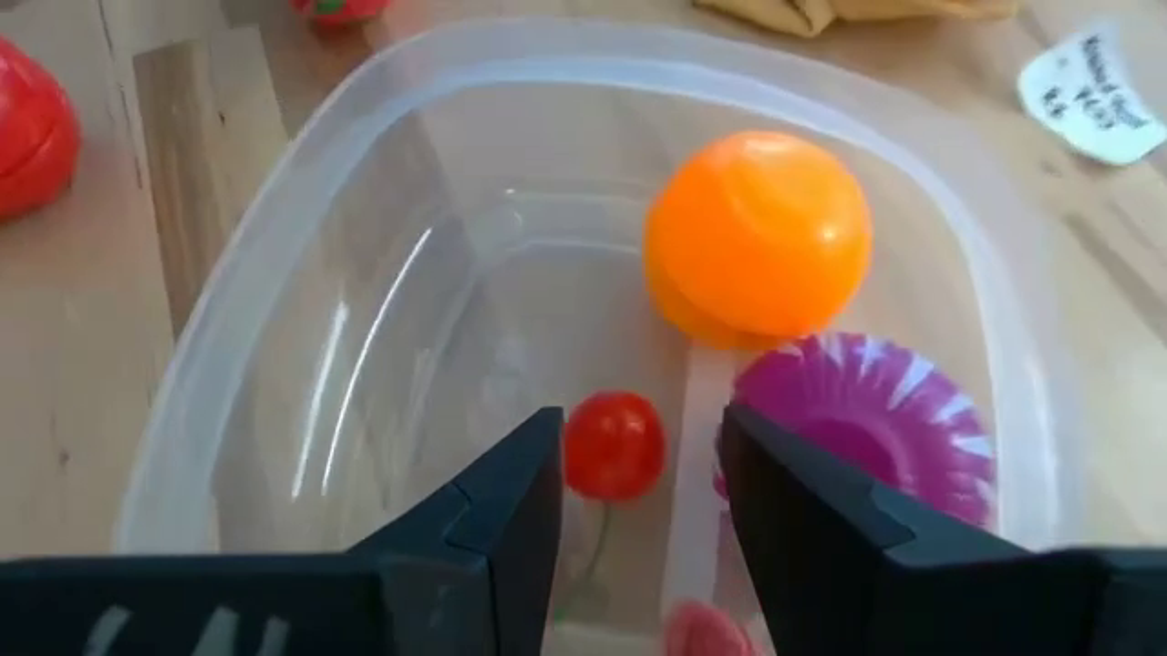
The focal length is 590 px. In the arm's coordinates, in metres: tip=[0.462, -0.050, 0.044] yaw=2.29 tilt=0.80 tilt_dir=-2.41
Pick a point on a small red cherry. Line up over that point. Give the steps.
Small red cherry: at (613, 447)
Where the gripper would land: (643, 463)
Offset right in the picture ≈ -0.007 m
Offset up in the picture ≈ 0.003 m
Picture right, in the arm's axes = (cos(yaw), sin(yaw)) = (cos(2.29), sin(2.29)) = (-0.659, 0.752)
Picture up, in the arm's axes = (-sin(yaw), cos(yaw)) = (-0.752, -0.659)
Move = offset right × picture right + offset up × picture up = -0.007 × (-0.659, 0.752) + 0.003 × (-0.752, -0.659) = (0.002, -0.007) m
New position = tip + move = (0.462, -0.050) + (0.002, -0.007) = (0.464, -0.057) m
Distance to move = √(0.002² + (-0.007)²) = 0.007 m
Already lined up (within 0.02 m)? 0.007 < 0.02, so yes
